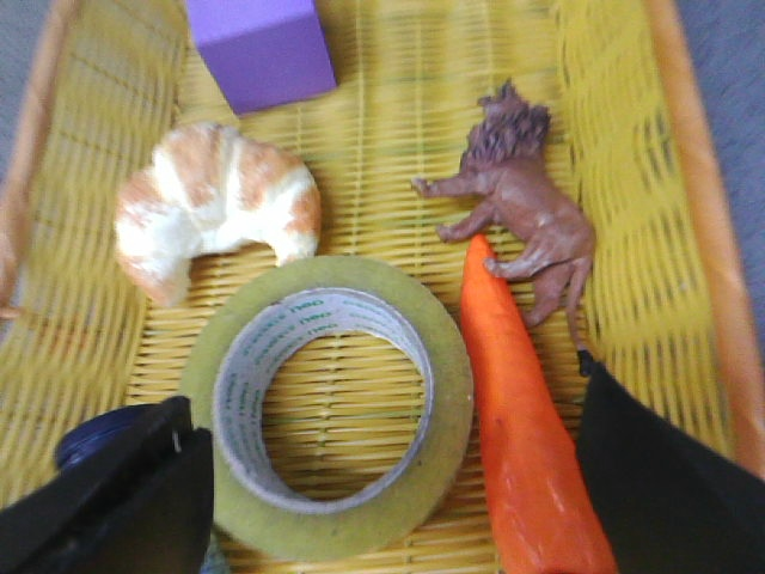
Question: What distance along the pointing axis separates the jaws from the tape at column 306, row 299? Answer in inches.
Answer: 4.9 inches.

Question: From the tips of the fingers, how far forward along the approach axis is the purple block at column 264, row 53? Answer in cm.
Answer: 20.9 centimeters.

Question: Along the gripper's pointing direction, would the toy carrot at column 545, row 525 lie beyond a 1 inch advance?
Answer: Yes.

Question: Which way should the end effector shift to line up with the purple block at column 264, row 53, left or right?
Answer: Left.

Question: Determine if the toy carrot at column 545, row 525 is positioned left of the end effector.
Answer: No.

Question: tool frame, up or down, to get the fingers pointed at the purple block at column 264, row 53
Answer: Up.

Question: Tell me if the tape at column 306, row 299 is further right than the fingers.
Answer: No.

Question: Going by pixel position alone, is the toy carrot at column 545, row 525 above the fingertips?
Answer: No.

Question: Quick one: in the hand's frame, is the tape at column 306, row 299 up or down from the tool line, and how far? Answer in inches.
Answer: 0.9 inches down.

